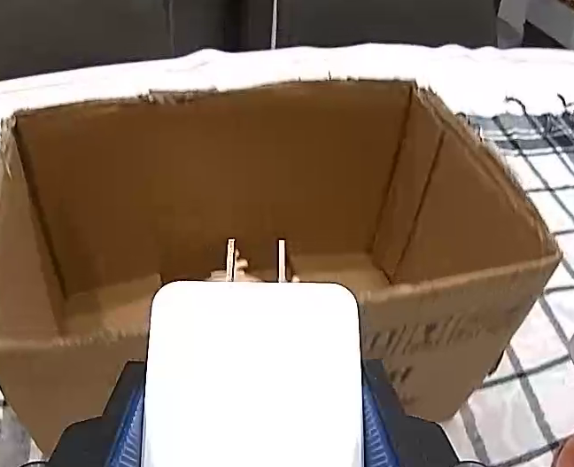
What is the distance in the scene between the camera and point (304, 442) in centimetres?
9.9

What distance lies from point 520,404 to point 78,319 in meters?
0.293

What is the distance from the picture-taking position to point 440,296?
193 millimetres

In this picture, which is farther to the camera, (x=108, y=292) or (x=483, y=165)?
(x=108, y=292)

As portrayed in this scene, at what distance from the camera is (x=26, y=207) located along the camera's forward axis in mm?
255

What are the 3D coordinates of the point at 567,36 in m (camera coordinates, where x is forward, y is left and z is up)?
(2.293, -1.384, 0.955)

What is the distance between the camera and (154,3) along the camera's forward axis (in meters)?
0.604

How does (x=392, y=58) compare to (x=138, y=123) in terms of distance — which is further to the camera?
(x=392, y=58)

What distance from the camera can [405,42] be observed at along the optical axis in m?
0.749

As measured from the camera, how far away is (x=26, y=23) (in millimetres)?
570

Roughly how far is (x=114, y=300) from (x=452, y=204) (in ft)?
0.710

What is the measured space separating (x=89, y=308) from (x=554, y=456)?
314 millimetres

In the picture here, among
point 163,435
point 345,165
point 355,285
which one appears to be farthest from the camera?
point 355,285

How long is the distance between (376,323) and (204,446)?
0.108 metres

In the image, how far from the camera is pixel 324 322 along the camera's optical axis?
110 millimetres

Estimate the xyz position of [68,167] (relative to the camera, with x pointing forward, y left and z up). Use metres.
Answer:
(0.275, 0.117, 0.036)

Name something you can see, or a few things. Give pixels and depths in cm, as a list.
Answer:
- open cardboard box (258, 175): 31.9 cm
- white plug adapter (254, 407): 10.1 cm

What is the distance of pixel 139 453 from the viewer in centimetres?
9.7
